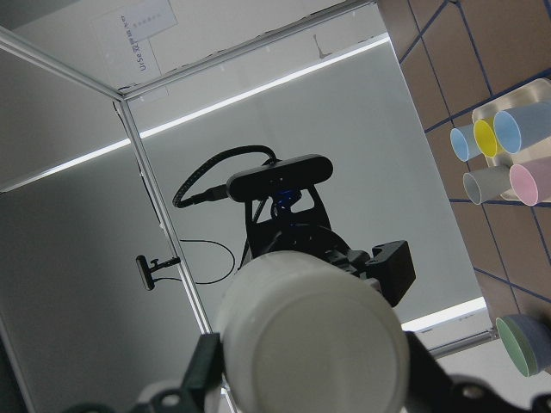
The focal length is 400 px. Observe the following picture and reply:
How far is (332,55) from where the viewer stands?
2524 mm

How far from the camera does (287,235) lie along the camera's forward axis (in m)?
0.303

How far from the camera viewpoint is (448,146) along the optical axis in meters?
1.161

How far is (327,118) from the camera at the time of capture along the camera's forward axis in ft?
8.367

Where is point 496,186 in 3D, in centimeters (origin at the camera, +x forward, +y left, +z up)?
(85.2, -46.7, 4.3)

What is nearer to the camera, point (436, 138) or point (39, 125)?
point (436, 138)

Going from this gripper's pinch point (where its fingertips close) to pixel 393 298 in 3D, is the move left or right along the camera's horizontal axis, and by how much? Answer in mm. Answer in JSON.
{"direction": "right", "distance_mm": 55}

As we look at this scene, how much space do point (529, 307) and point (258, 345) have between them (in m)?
1.118

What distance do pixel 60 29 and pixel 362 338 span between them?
3.152 m

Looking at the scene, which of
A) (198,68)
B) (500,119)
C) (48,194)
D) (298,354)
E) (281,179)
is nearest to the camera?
(298,354)

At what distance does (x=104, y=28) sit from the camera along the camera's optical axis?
262.7 cm

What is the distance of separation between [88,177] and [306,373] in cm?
285.5

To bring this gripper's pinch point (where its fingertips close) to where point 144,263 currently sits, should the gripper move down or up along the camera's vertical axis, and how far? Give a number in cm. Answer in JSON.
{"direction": "down", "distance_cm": 13.4}

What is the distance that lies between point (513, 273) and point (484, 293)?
1.013 feet

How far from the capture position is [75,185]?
2689 millimetres

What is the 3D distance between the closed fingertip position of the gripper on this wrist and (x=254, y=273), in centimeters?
4.1

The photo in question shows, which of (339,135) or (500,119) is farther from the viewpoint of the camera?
(339,135)

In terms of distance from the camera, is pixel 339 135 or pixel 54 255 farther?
pixel 54 255

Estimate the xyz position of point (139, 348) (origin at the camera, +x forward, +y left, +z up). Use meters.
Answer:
(2.720, 0.934, -0.962)

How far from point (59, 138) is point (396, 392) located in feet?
9.822

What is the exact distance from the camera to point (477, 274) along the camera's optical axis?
131.1 cm

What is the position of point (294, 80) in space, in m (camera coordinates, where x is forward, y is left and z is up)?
(2.552, -0.106, 0.804)

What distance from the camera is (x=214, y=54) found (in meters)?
1.362

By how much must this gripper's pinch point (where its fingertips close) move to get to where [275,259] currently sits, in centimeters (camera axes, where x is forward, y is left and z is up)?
(2.7, 1.2, 3.3)

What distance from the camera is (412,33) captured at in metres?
1.114

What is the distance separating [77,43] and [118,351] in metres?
2.088

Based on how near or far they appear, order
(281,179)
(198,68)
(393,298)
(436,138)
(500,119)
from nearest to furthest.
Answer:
(393,298)
(281,179)
(500,119)
(436,138)
(198,68)
